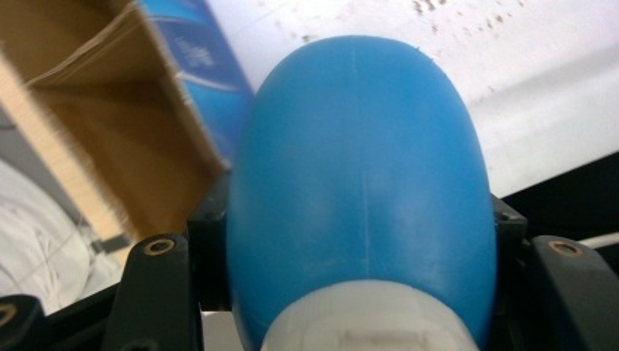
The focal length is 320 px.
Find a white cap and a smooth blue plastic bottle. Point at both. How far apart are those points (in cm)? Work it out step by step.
White cap: at (359, 315), depth ≈ 5.3 cm
Smooth blue plastic bottle: at (359, 193), depth ≈ 6.5 cm
Offset in the image plane ≈ 2.0 cm
Depth offset = 6.5 − 5.3 = 1.2 cm
Straight-line distance = √(offset in the image plane² + depth offset²) = √(2.0² + 1.2²) = 2.3 cm
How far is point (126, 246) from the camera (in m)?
0.449
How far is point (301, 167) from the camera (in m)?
0.068
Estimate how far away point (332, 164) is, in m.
0.067
